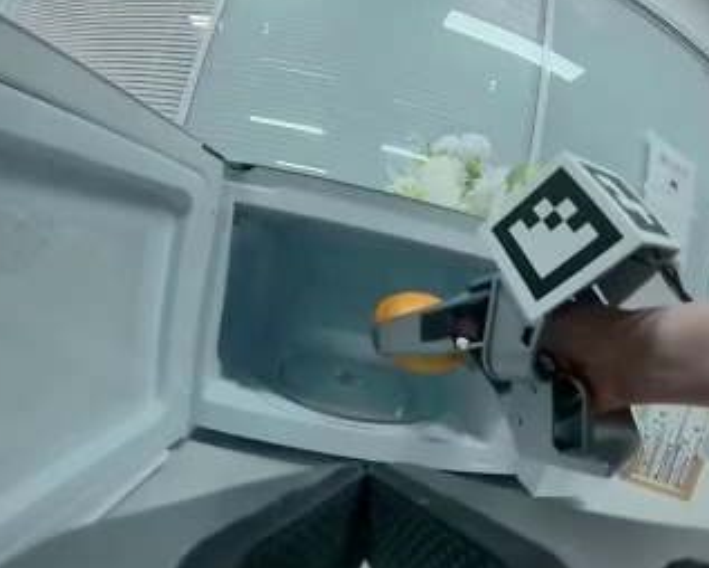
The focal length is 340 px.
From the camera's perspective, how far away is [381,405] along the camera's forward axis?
1.152 ft

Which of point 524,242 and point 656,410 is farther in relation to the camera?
point 656,410

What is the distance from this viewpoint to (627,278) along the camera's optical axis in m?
0.167

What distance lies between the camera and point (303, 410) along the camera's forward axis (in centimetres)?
30.6

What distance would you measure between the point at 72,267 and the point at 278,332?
0.406 meters

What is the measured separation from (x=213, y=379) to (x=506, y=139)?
1.070 meters

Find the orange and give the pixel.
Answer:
(408, 303)

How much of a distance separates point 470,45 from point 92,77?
3.899ft

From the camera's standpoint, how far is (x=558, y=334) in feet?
0.544

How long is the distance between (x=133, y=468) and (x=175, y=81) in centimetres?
111.8

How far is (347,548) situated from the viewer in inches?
3.52

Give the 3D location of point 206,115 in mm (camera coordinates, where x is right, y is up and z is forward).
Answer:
(-442, 511, 919)

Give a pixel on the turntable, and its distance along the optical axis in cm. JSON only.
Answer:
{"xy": [341, 387], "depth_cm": 37.9}

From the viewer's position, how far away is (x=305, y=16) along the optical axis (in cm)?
91.3

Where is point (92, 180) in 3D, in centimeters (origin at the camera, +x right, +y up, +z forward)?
(-12.8, 5.2, 13.9)

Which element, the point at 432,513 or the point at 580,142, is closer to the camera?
the point at 432,513

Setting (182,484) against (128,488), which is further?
(182,484)

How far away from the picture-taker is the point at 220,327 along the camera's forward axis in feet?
1.024

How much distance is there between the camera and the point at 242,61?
0.913m
